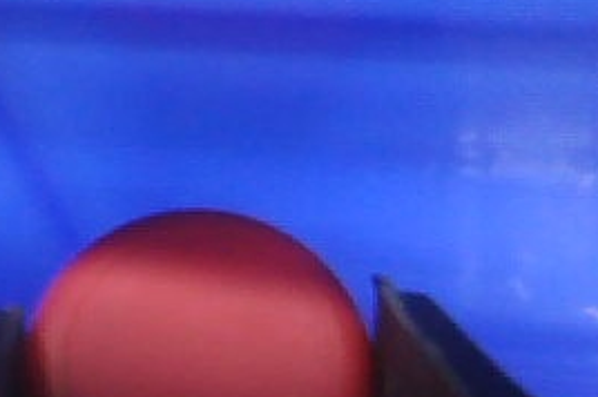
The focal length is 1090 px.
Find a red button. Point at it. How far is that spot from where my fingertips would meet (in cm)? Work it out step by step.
Where the fingertips would meet: at (200, 382), depth ≈ 11.7 cm
Red button: at (201, 353), depth ≈ 10.2 cm
Forward = object depth - fingertip depth = 10.2 - 11.7 = -1.5 cm
Right of the fingertips ≈ 0.0 cm
Down from the fingertips ≈ -0.7 cm
Distance = √(forward² + right² + down²) = √((-1.5)² + 0.0² + (-0.7)²) = 1.7 cm
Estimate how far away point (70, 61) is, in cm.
11.2
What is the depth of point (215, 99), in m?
0.116
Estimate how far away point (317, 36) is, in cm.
10.3
